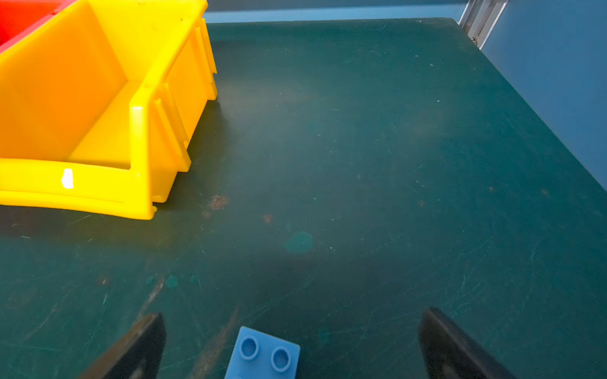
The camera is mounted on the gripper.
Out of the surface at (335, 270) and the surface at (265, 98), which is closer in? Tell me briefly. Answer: The surface at (335, 270), by the look of it.
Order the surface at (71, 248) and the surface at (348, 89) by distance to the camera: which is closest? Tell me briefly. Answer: The surface at (71, 248) is nearer.
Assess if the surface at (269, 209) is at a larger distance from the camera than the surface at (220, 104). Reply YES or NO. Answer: NO
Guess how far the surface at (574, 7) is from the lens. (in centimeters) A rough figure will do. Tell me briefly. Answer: Roughly 29 cm from the viewpoint.
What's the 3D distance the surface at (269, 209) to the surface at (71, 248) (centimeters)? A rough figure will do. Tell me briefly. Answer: Straight line: 14 cm.
